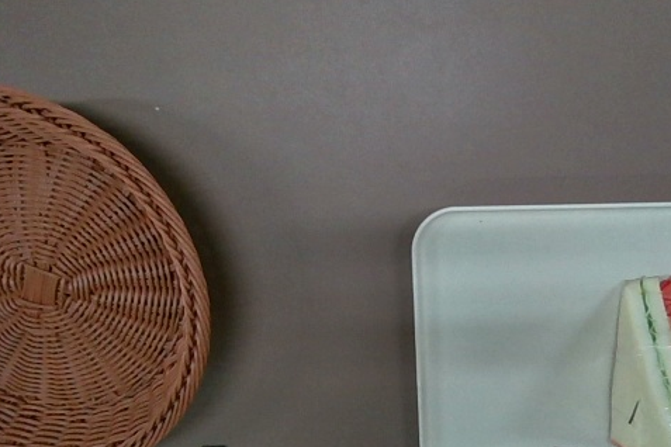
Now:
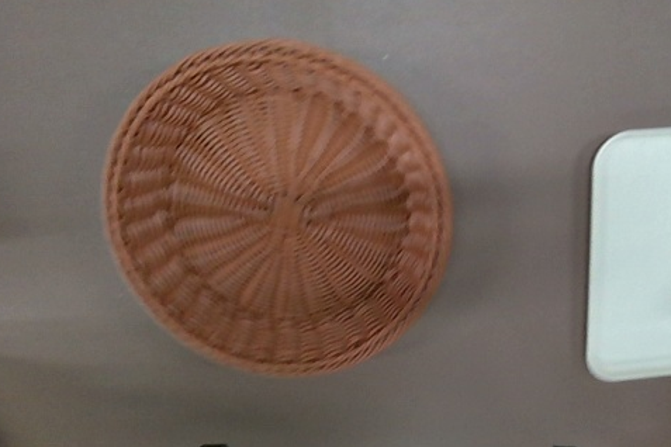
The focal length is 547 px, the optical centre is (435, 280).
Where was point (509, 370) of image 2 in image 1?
out of view
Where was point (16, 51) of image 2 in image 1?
out of view
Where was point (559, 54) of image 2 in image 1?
[366, 110]
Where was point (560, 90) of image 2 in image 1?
[370, 154]
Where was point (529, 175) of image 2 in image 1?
[338, 253]
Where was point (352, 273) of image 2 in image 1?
[123, 358]
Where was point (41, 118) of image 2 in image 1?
out of view
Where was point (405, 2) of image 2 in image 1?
[176, 44]
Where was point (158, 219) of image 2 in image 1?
out of view
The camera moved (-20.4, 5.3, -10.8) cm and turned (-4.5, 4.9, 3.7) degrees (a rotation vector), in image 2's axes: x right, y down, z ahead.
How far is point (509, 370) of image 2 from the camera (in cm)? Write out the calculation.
Same point in image 1: out of view, so can't triangulate
Depth by eye: about 59.3 cm
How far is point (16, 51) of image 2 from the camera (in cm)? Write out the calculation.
Same point in image 1: out of view, so can't triangulate
Depth by eye: about 45.4 cm
